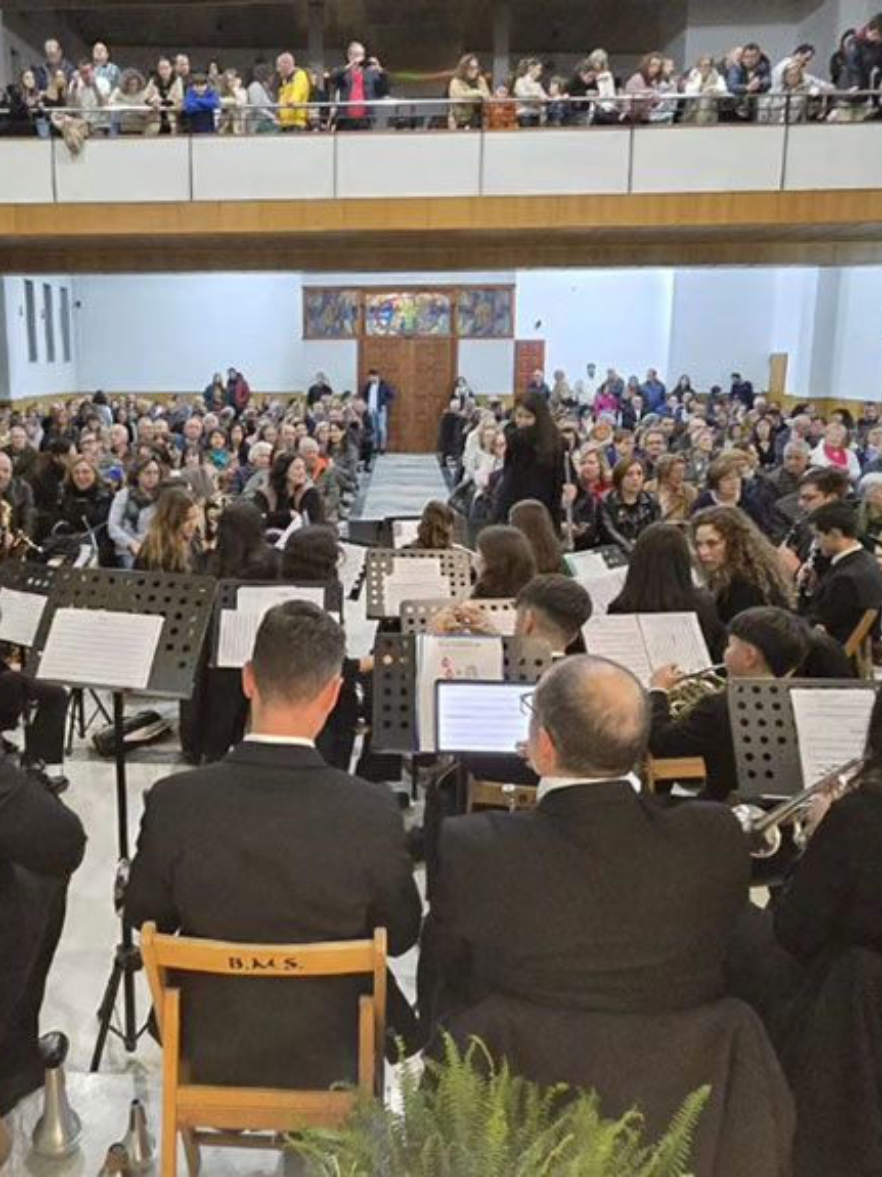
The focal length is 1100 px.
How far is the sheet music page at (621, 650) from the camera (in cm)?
377.9
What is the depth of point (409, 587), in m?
4.89
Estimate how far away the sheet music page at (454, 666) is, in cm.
338.5
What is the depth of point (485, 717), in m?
2.95
